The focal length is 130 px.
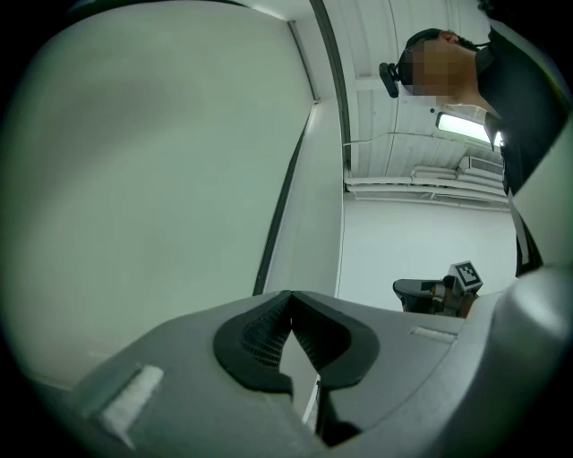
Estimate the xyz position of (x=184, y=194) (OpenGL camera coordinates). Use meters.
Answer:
(-0.191, 0.061, -0.215)

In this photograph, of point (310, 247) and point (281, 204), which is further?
point (281, 204)

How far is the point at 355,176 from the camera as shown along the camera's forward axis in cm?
178.2

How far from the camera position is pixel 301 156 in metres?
0.656

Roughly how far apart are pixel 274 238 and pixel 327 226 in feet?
0.629

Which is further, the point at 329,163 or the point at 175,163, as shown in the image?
the point at 329,163

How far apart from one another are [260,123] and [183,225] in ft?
1.295

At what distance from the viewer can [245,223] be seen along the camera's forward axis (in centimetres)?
37.9

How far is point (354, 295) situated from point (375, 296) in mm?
267

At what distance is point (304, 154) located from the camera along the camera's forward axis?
65.5 cm

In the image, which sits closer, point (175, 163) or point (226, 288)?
point (175, 163)

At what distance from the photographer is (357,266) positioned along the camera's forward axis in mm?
1663

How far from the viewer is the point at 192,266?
23.9cm

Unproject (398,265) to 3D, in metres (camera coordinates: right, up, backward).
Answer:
(1.484, -0.507, -1.454)

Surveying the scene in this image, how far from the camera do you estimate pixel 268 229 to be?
0.480 meters

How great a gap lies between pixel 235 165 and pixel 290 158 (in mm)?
367

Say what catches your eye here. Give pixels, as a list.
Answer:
- roller blind (153, 180)
